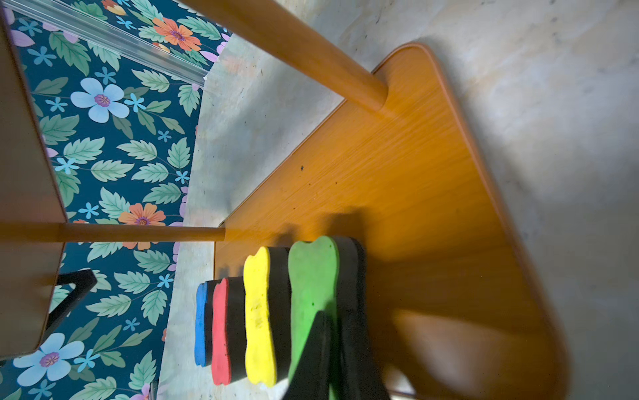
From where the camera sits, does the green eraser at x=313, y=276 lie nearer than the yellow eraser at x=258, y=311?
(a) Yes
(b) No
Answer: a
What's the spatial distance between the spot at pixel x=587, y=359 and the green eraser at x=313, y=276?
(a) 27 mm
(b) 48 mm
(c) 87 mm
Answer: c
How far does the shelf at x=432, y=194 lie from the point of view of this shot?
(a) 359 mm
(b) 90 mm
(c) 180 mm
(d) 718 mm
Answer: b
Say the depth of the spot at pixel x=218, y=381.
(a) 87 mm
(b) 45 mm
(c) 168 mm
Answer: c
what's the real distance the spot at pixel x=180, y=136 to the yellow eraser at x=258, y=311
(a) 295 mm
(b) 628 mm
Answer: b
